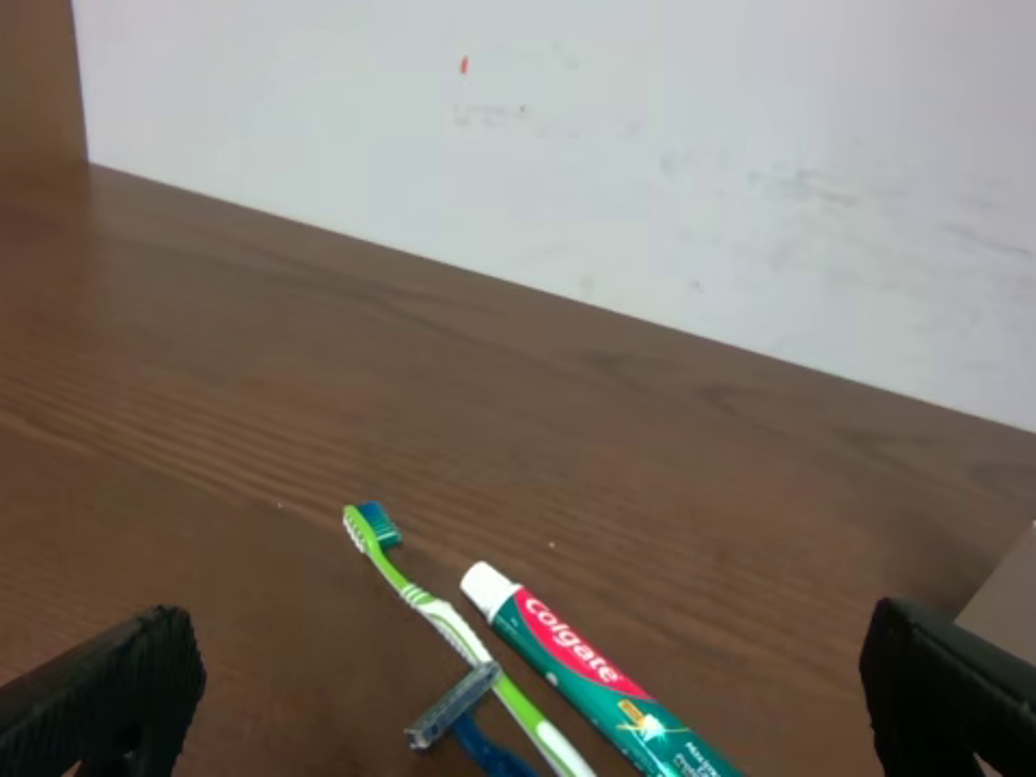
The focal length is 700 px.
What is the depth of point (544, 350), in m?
0.535
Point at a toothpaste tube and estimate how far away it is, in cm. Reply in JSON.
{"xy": [592, 691], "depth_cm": 26.9}
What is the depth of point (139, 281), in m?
0.502
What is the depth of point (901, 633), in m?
0.086
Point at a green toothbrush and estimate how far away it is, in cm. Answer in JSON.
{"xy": [372, 529], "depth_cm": 32.7}
